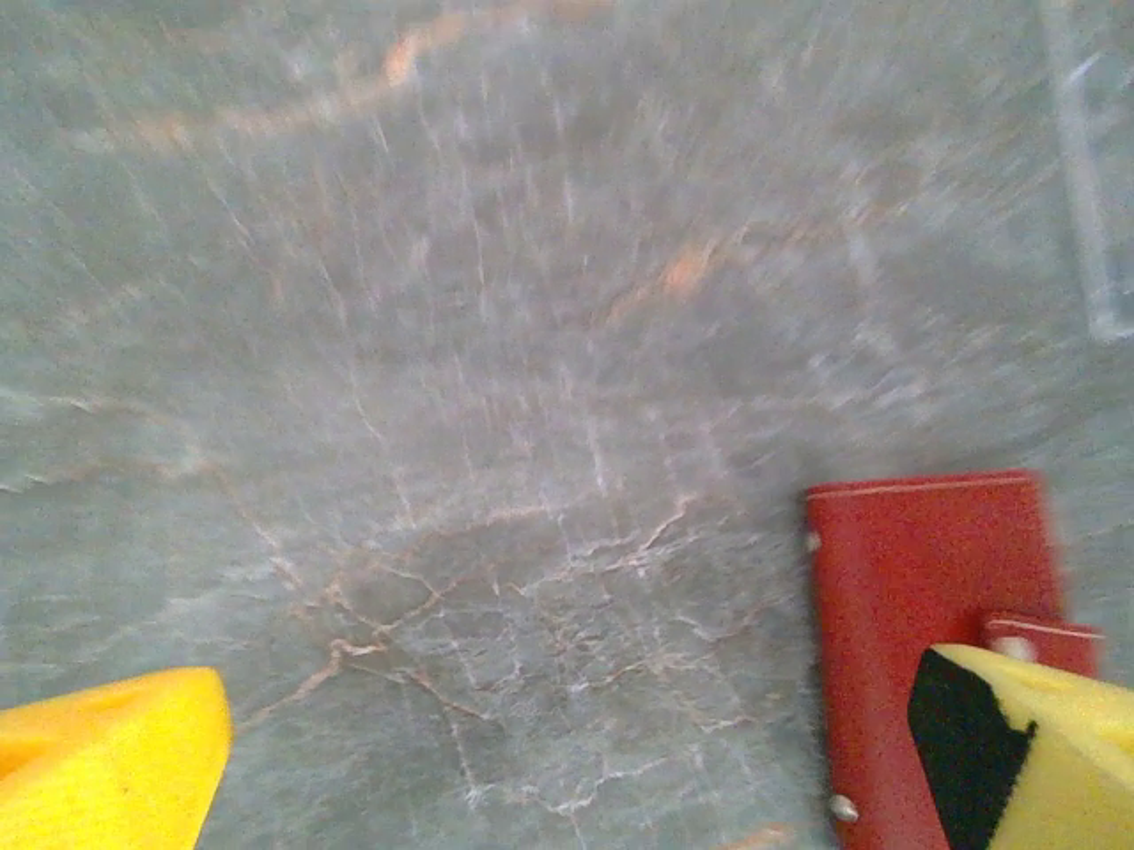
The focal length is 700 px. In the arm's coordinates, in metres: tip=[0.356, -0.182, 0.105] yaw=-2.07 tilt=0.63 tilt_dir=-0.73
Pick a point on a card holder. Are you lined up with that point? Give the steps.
Card holder: pixel (920, 604)
Spot straight below the gripper: (510, 610)
Error right in the image ≈ 0.116 m
Error up in the image ≈ 0.000 m
Image right, in the arm's axes = (cos(yaw), sin(yaw)) = (cos(-2.07), sin(-2.07)) = (-0.479, -0.878)
Image up, in the arm's axes = (-sin(yaw), cos(yaw)) = (0.878, -0.479)
Move = error right * image right + error up * image up = 0.116 * (-0.479, -0.878) + 0.000 * (0.878, -0.479) = (-0.056, -0.102) m
Goal = tip + move = (0.356, -0.182) + (-0.056, -0.102) = (0.300, -0.284) m
Length of the move = sqrt((-0.056)^2 + (-0.102)^2) = 0.116 m
Lined up (within 0.02 m)? 0.116 >= 0.02, so no
